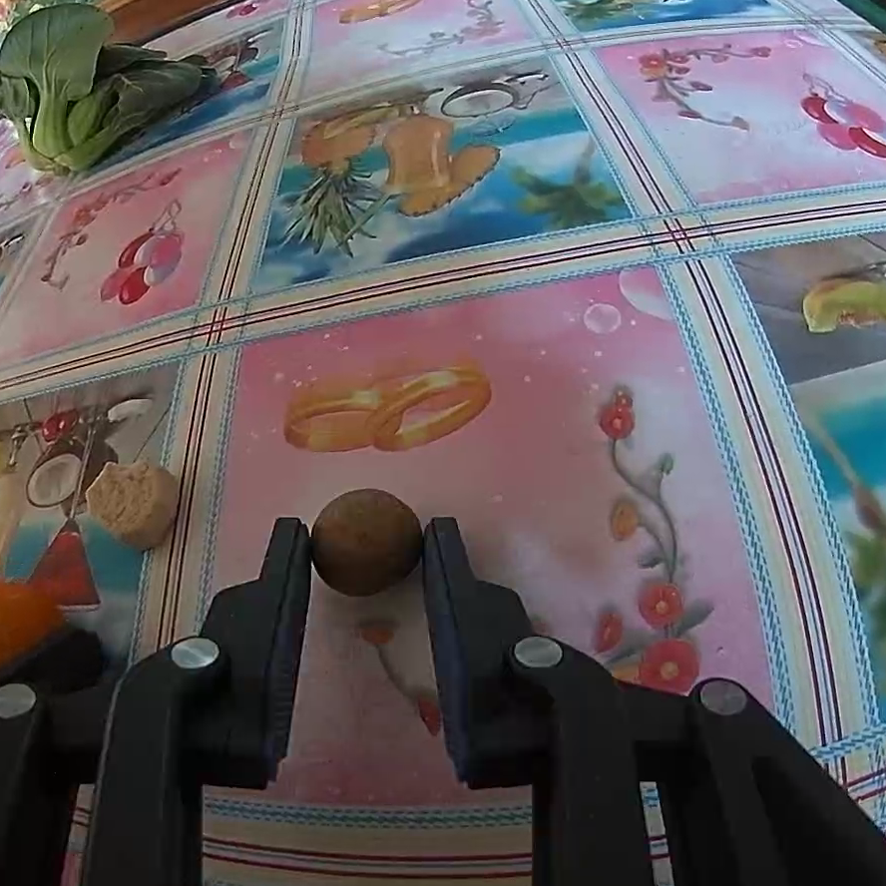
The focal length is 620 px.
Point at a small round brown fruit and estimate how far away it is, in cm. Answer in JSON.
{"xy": [369, 533], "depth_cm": 11.7}
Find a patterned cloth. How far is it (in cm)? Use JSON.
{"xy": [580, 235], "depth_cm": 17.4}
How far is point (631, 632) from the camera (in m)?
0.106
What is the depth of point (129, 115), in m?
0.316
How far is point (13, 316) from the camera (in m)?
0.259
